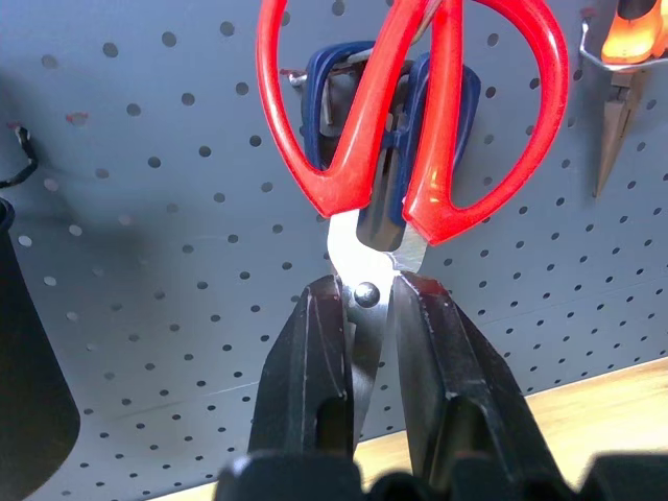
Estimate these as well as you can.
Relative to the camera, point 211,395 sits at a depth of 28.6 centimetres.
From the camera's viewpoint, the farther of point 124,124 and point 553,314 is point 553,314.
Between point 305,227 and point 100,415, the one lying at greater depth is point 100,415.
